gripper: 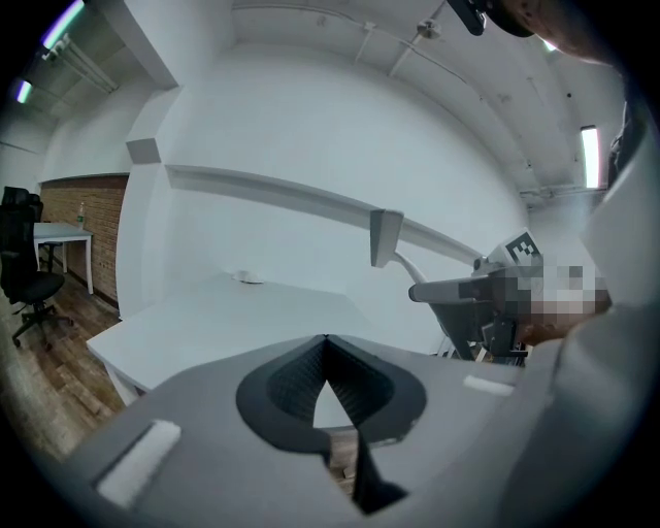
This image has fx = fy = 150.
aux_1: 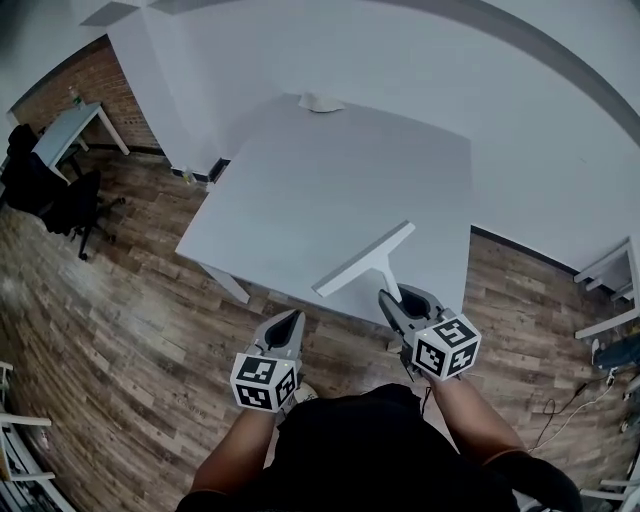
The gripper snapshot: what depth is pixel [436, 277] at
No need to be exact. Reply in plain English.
Depth: 147 centimetres.
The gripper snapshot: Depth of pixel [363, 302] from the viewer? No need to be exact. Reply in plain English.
Pixel [363, 302] sits about 132 centimetres away.
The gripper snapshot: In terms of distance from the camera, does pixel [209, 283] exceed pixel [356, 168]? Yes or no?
No.
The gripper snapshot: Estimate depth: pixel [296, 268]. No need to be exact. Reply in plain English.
118 centimetres from the camera.
